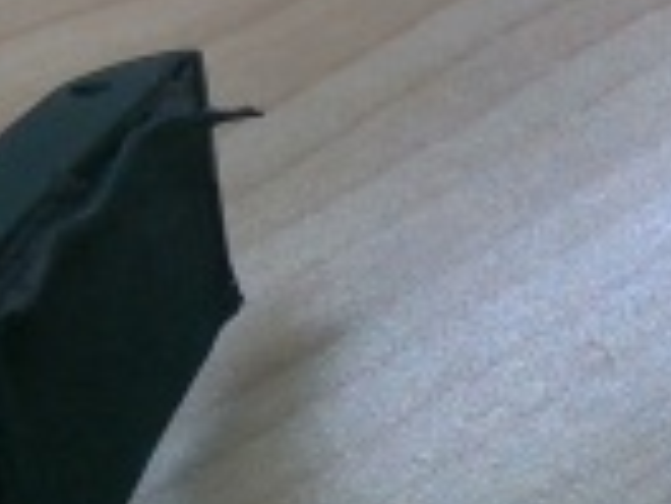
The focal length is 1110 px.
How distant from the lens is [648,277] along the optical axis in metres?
0.118

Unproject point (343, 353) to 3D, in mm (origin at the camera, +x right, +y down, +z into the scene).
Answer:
(1, 10, 120)

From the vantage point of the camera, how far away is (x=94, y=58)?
0.458 feet

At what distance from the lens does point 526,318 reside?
119 millimetres

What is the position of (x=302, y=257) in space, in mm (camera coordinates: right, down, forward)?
(-3, 0, 126)

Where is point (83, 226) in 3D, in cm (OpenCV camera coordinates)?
(-1.6, -0.2, 7.8)

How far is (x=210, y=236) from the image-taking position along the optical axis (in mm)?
99

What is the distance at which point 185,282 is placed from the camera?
9.5 cm

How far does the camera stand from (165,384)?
0.093 m

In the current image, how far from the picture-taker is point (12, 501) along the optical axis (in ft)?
0.231

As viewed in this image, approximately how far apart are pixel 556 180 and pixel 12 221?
0.068m

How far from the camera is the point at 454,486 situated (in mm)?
113

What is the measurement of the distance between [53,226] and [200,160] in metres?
0.020

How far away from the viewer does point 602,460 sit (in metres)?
0.112
